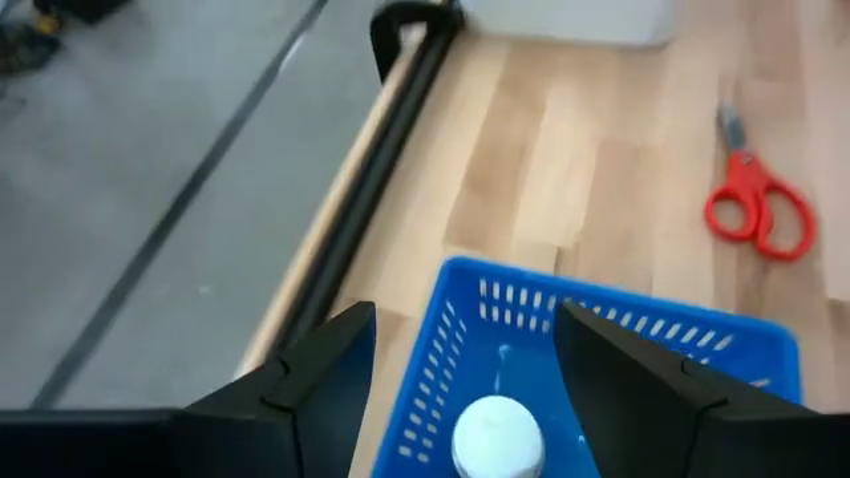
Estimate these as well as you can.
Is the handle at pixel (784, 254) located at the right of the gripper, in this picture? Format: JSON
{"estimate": true}
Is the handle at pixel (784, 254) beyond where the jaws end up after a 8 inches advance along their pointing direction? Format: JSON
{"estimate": false}
